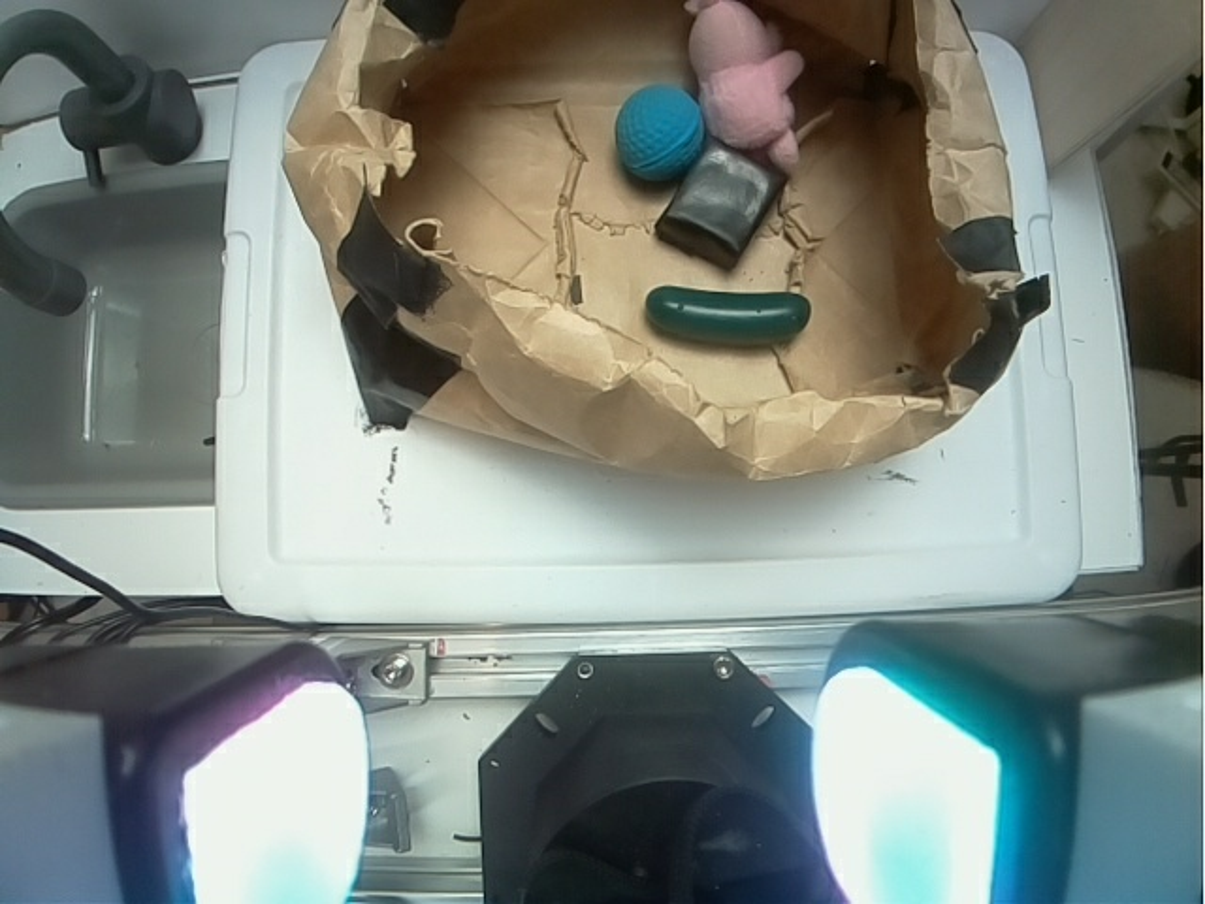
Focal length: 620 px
### How wide should I open the fingers to get around the pickle at 729,313, in inches? Reply in plain English.
It measures about 0.9 inches.

### Checking: how far is the pickle at 729,313 from my camera right now, in inches? Reply in plain English.
Maybe 10.9 inches.

### From where this photo was taken, how far away is the sink at 104,339, in inches? Reply in plain English.
Estimated at 12.9 inches.

### Measure the pickle at 729,313 for me, longest side. (in inches) Reply in plain English.
2.8 inches.

